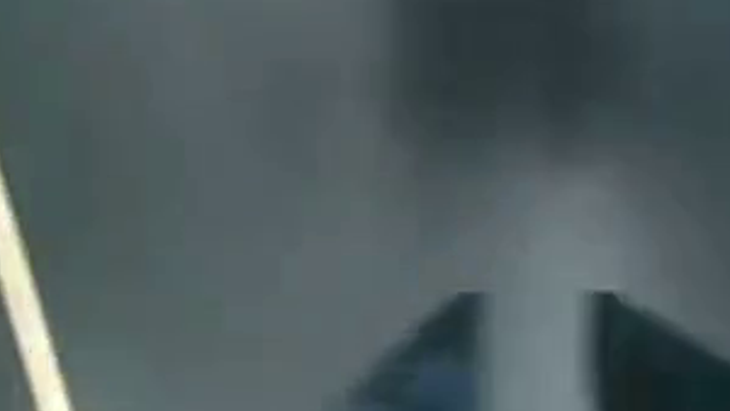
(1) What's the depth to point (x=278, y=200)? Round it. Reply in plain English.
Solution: From where the picture was taken, point (x=278, y=200) is about 15 cm away.
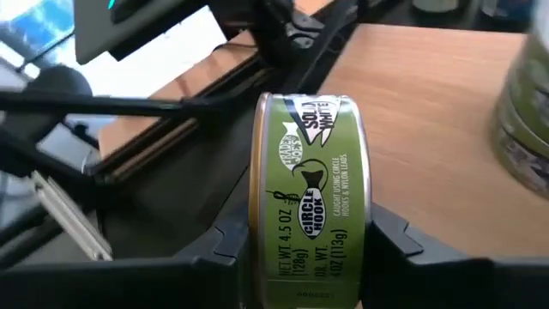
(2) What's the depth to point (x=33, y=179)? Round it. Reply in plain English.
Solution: From where the picture was taken, point (x=33, y=179) is about 35 cm away.
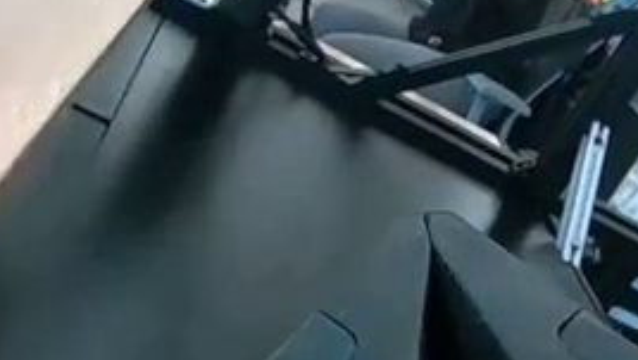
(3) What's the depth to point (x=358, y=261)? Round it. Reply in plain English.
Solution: From where the picture was taken, point (x=358, y=261) is about 49 cm away.
